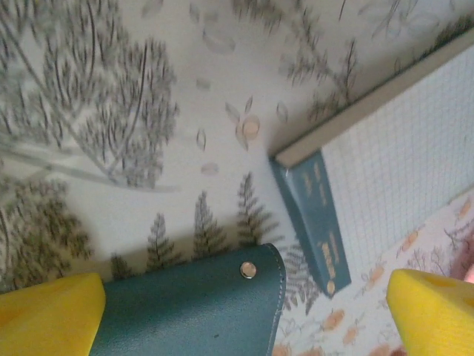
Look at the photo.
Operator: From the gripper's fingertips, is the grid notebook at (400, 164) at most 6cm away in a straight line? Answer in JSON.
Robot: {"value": false}
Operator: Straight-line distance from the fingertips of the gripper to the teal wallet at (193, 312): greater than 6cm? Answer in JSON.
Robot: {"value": false}
